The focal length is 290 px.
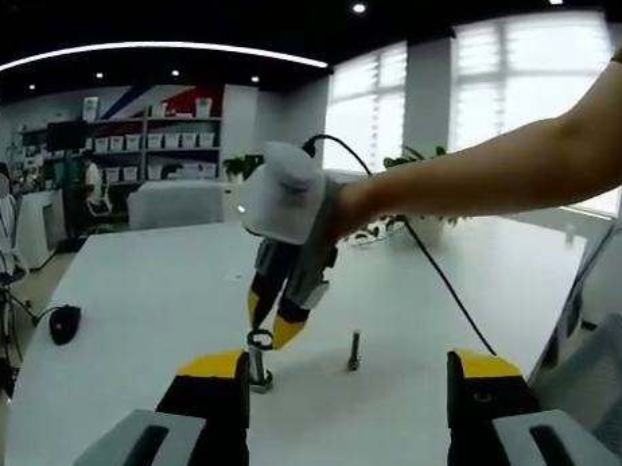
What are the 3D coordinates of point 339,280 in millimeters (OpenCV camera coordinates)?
(68, 114, 670)

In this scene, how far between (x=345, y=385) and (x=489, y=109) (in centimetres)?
263.0

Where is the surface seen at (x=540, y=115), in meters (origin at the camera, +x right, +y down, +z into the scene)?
(1.830, -0.967, 1.602)

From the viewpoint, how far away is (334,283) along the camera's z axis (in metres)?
0.655

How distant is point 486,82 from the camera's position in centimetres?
198.7

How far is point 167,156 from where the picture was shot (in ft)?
14.063

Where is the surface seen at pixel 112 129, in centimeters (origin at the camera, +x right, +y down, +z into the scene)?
(-332.0, -166.0, 364.6)

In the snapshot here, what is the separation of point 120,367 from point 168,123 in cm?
497.4

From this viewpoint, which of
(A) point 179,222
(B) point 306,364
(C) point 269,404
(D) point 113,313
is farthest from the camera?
(A) point 179,222

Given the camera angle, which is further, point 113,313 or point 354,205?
point 113,313

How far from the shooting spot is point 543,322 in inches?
17.00

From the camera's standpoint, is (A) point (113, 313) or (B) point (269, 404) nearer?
(B) point (269, 404)

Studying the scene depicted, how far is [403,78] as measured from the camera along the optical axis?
2.900 m

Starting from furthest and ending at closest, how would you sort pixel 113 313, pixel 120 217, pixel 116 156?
pixel 116 156, pixel 120 217, pixel 113 313

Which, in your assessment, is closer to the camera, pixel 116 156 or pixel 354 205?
pixel 354 205

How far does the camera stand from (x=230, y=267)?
0.721 meters

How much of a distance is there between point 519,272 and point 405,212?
0.727 meters

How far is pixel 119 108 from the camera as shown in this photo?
3.717 metres

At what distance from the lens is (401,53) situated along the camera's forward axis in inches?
112.62

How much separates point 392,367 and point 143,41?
15.556ft

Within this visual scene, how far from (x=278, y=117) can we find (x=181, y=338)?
18.450 ft

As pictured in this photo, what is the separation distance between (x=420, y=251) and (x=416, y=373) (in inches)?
25.24

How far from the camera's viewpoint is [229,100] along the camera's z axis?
4.802 meters
